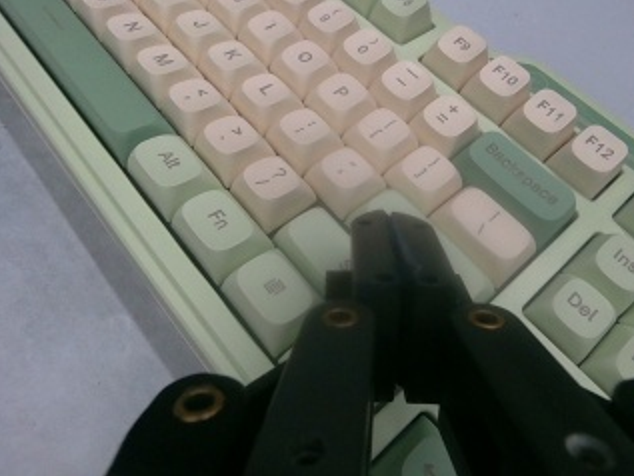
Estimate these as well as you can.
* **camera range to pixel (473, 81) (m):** 0.14
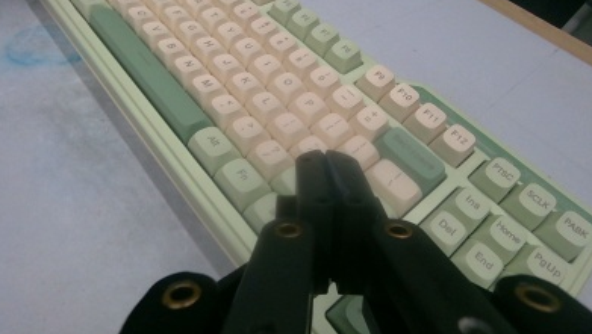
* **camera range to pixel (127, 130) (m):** 0.19
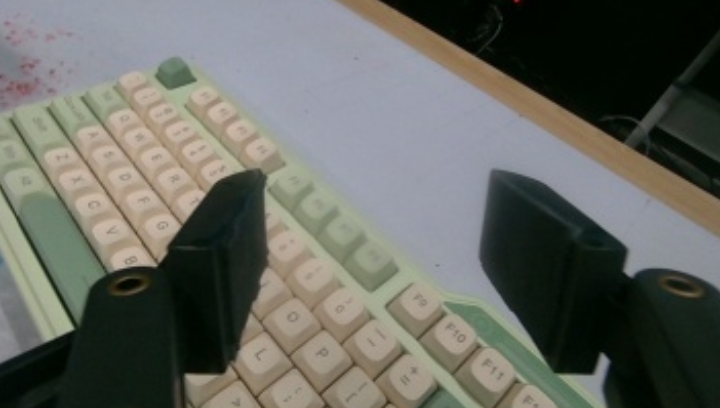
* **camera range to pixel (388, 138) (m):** 0.34
